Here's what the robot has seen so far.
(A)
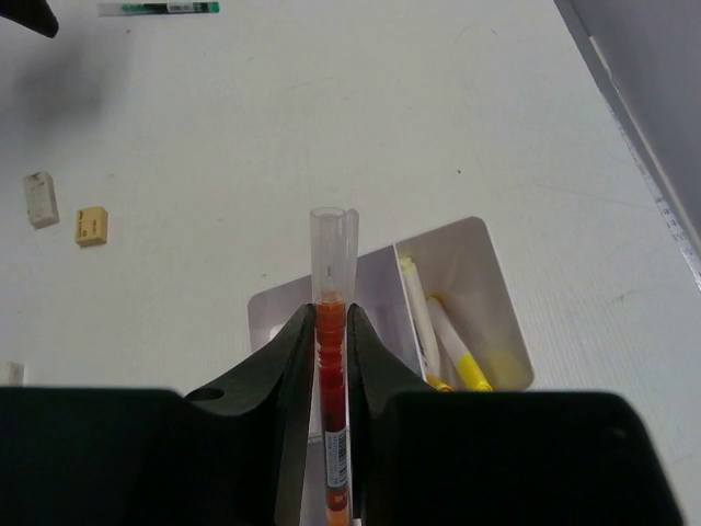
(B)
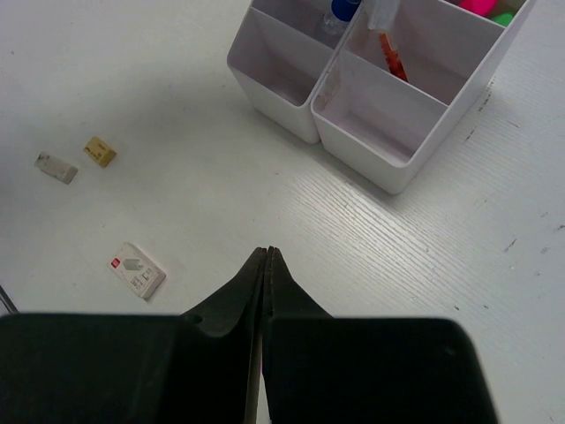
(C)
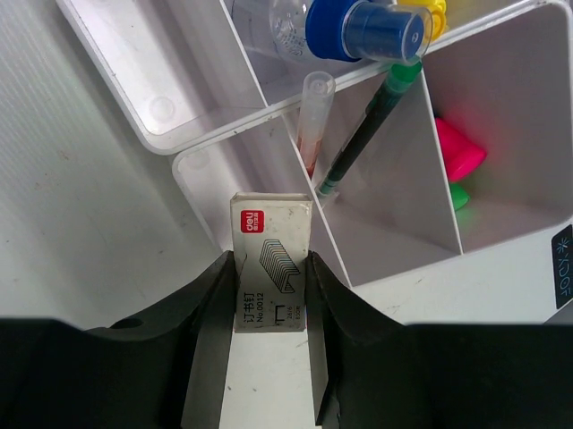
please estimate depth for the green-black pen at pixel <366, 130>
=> 154 mm
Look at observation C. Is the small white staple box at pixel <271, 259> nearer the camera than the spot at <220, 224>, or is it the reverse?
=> the small white staple box at pixel <271, 259>
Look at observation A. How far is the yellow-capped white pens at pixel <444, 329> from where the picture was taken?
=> 299 mm
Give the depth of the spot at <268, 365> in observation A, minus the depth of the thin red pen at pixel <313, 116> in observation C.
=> -38 mm
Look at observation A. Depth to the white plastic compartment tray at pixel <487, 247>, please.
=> 228 mm
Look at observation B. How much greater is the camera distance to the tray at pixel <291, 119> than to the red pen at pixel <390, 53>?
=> 56 mm
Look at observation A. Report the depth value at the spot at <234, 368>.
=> 92 mm
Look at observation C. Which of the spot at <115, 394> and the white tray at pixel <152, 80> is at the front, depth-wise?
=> the spot at <115, 394>
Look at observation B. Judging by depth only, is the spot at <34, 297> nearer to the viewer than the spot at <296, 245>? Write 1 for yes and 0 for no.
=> 0
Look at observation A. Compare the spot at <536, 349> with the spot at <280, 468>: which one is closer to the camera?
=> the spot at <280, 468>
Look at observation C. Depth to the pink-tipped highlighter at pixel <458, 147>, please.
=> 179 mm
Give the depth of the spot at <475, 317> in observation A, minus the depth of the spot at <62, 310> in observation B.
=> -108 mm
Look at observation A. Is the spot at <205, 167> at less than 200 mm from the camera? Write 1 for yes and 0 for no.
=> 0
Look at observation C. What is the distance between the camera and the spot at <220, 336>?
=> 107 mm
